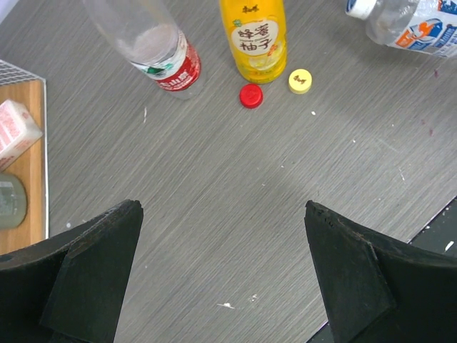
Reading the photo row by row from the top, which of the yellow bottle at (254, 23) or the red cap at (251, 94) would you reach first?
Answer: the yellow bottle
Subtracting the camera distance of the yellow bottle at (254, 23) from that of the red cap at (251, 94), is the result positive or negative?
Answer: positive
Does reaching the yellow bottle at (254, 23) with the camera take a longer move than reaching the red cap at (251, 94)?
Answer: no
